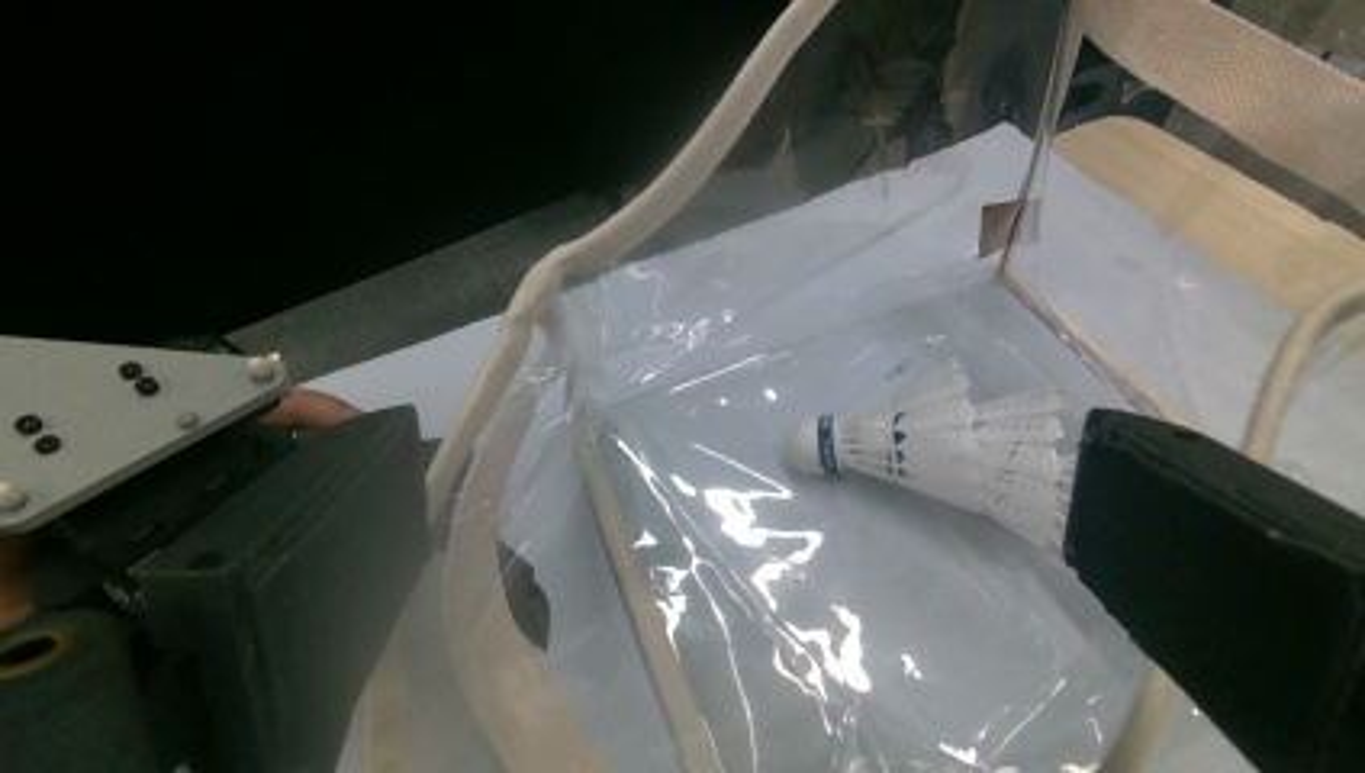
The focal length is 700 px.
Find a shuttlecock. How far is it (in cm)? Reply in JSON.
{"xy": [948, 442], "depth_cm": 27.6}
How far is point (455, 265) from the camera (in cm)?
147.9
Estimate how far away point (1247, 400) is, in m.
0.307
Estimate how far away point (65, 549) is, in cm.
18.1
